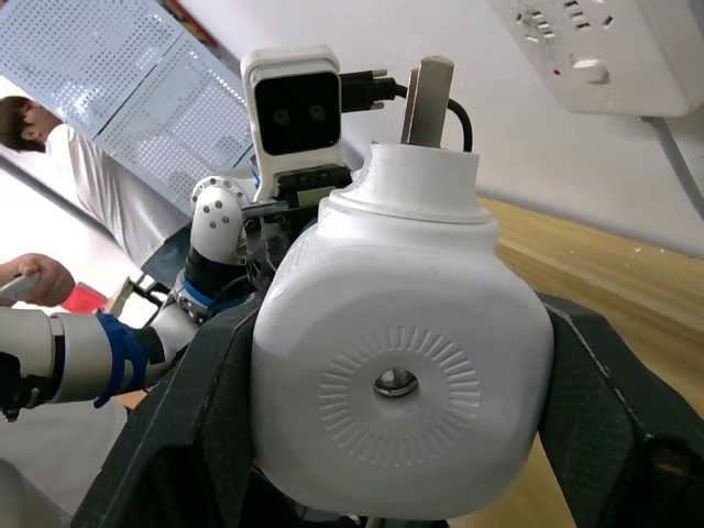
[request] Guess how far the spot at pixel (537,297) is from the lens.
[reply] approx. 3.2in
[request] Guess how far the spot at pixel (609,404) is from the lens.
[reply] approx. 2.5in
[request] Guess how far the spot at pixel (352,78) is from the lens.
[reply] approx. 8.3in
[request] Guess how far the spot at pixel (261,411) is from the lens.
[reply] approx. 3.1in
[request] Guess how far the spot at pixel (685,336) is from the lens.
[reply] approx. 12.8in
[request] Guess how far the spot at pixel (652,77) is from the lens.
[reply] approx. 7.5in
